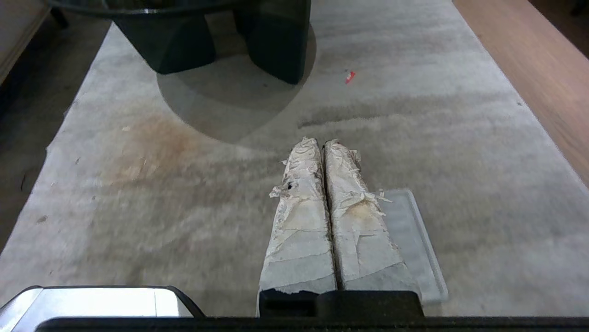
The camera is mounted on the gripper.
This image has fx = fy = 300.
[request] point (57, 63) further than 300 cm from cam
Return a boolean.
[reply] False
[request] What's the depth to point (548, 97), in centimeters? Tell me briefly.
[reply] Roughly 92.3 cm from the viewpoint.
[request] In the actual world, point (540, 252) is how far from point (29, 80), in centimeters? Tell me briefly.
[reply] Looks like 171.9 cm.
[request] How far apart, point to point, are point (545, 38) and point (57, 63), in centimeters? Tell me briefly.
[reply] Roughly 188.1 cm.
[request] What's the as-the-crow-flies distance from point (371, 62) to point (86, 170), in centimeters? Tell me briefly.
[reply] roughly 98.6 cm
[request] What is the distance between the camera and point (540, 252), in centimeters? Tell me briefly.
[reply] Roughly 66.4 cm.
